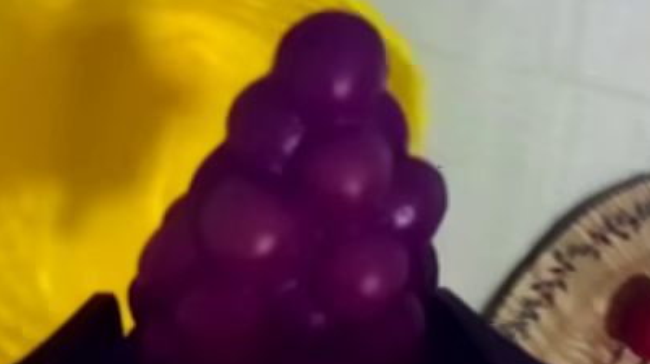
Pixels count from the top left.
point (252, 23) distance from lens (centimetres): 32.1
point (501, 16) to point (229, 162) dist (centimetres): 29.0
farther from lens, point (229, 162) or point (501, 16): point (501, 16)
